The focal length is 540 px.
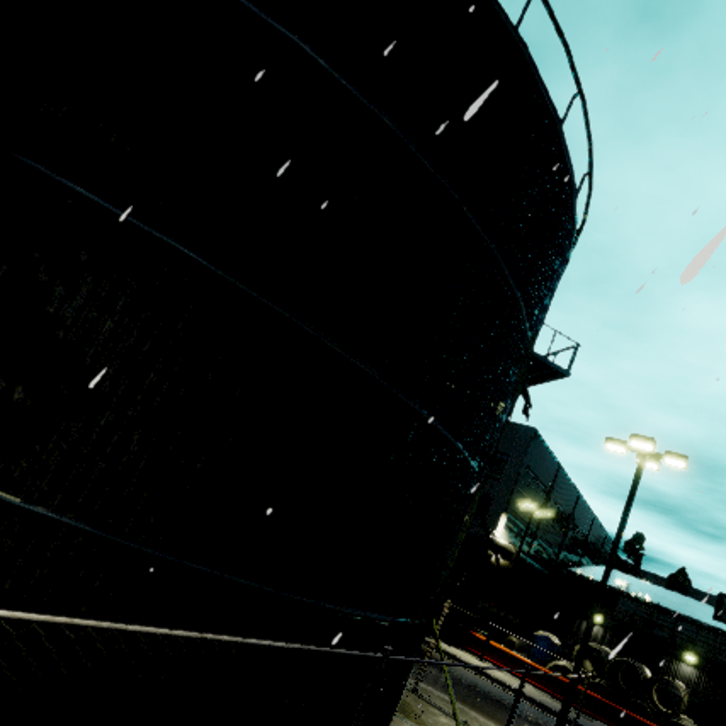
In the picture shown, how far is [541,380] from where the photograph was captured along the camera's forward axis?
59.7ft

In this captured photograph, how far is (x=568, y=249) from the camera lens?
514 inches

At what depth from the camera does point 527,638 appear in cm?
4436

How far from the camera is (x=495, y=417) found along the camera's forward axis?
10.9m

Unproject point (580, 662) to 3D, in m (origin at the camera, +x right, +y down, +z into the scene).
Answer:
(6.34, 8.67, 14.87)

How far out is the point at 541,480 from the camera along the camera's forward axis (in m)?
40.0

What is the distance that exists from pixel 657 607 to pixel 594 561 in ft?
78.9

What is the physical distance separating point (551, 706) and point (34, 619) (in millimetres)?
29973

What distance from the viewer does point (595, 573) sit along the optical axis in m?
41.8

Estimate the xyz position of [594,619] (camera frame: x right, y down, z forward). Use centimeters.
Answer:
(686, 759, 1522)

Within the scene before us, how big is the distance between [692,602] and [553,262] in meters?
43.8

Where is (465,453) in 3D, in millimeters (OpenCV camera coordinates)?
(1870, 1646, 9596)

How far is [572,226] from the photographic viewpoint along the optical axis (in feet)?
40.4

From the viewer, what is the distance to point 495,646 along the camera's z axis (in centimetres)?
3178

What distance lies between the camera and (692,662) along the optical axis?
3325cm
